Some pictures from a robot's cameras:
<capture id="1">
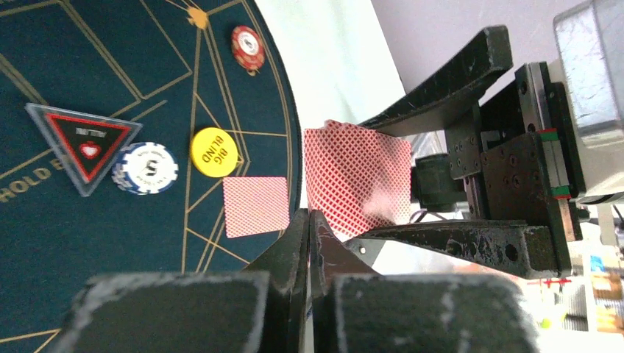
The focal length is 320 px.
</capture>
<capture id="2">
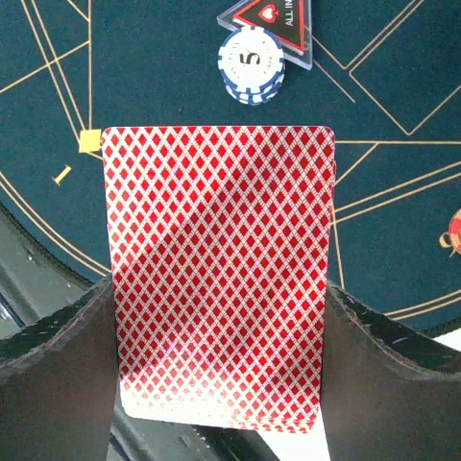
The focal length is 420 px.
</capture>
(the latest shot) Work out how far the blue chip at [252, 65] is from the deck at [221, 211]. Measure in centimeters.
17.2
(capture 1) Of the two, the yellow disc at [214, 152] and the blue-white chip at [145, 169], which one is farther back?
yellow disc
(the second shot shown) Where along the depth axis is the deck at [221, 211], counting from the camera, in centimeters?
11.4
